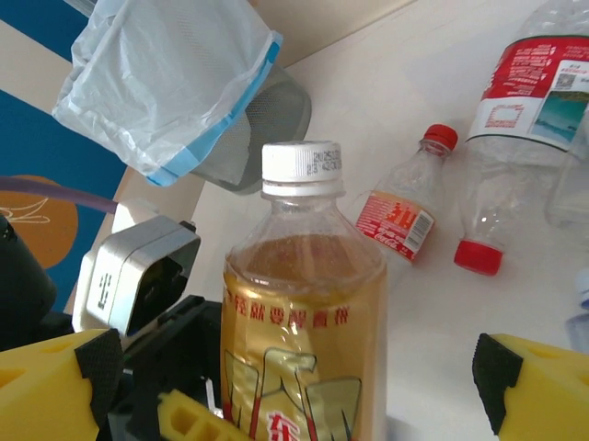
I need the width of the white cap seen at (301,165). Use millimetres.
about 19mm
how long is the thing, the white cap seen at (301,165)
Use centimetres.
about 3.0cm
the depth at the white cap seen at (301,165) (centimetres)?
about 12.7cm
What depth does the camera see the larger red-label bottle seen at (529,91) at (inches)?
about 10.7in
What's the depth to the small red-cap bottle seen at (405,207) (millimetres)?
about 303mm
